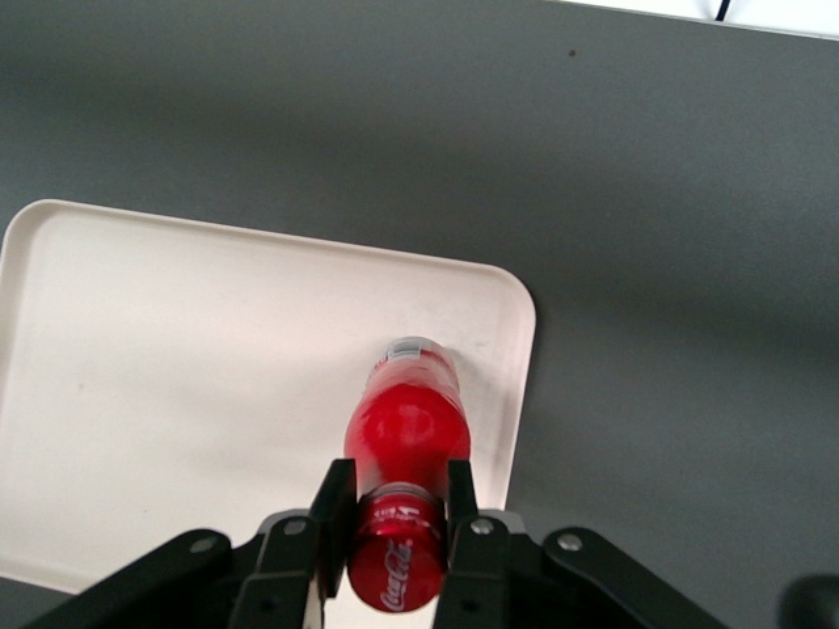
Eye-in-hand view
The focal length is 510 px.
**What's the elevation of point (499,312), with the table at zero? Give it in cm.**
Its height is 0.0 centimetres.

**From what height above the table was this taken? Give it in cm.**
The camera is at 33.2 centimetres.

